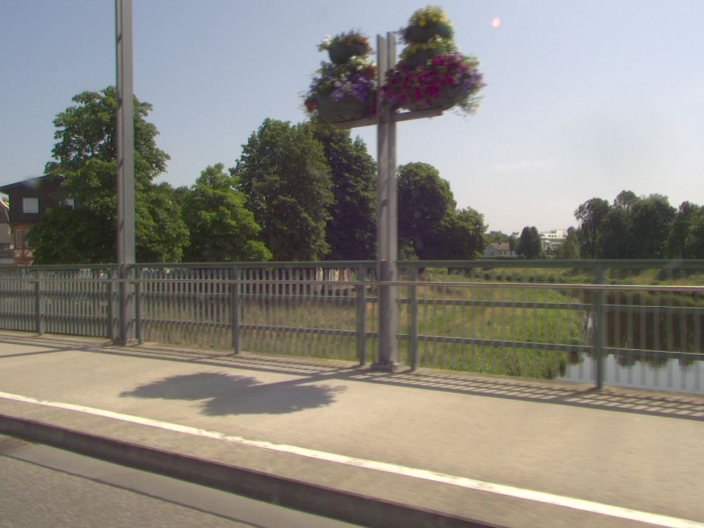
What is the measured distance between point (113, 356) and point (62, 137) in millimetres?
33520

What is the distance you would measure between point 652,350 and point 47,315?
1009 cm

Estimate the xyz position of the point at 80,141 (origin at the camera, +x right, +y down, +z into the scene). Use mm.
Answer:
(-18174, -7910, 37605)

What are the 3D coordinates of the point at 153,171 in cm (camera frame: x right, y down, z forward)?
(-1248, -562, 3519)

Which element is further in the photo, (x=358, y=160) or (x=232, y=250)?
(x=358, y=160)

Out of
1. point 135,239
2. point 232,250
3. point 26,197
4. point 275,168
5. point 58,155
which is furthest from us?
point 26,197

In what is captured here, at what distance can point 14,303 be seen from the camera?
36.7ft

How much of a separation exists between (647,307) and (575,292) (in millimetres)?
700

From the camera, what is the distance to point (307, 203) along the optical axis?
5057 cm

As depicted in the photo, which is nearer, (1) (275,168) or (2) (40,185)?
(1) (275,168)

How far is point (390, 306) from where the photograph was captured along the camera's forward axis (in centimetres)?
679

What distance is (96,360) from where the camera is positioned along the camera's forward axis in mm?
7880

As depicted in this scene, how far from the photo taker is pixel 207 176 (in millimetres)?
43664

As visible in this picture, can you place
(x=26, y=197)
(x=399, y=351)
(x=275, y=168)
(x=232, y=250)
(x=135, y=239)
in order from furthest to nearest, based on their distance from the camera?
(x=26, y=197) > (x=275, y=168) > (x=232, y=250) > (x=135, y=239) > (x=399, y=351)

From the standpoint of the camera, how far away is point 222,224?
4144 cm

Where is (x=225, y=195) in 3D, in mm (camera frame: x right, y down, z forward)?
(-9545, -5006, 42190)

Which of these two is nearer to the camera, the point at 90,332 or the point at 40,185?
the point at 90,332

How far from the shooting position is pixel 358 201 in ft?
178

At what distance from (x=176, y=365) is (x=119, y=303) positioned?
2.66 meters

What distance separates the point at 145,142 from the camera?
35.2 m

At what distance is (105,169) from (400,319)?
30735mm

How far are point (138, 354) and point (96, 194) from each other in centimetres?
2696

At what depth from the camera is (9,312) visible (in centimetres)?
1121
